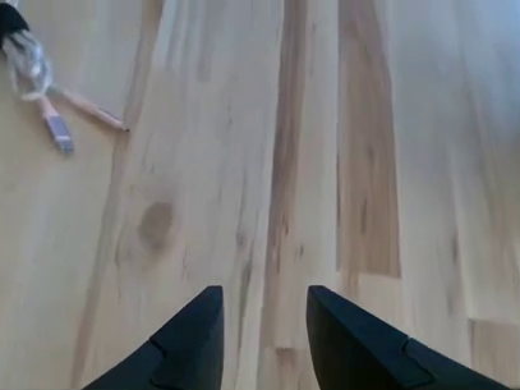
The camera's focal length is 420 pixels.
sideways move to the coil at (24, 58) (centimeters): 13.2 left
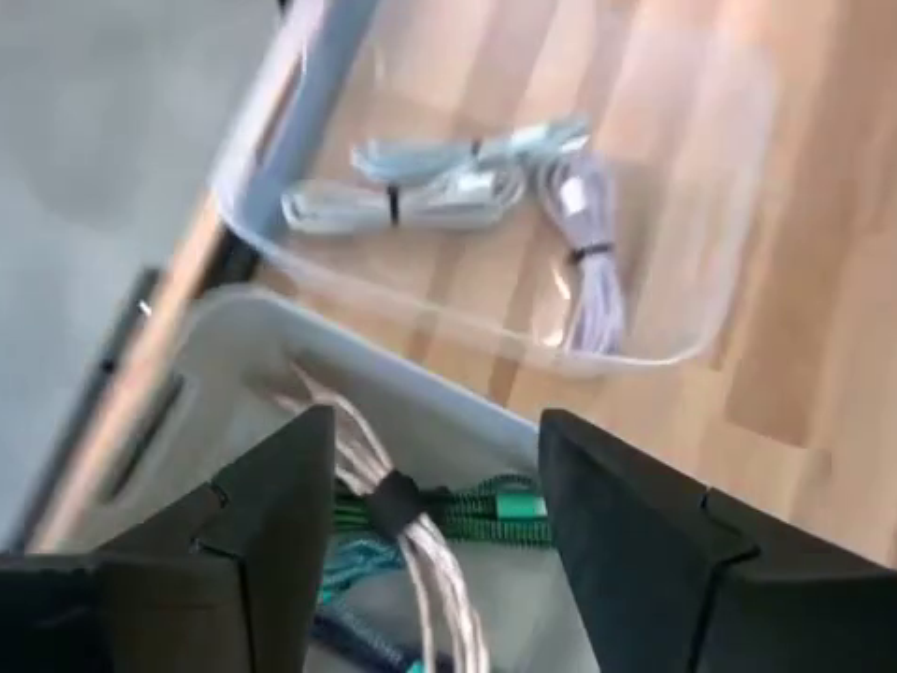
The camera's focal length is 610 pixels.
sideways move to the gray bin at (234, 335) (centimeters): 6.7 left
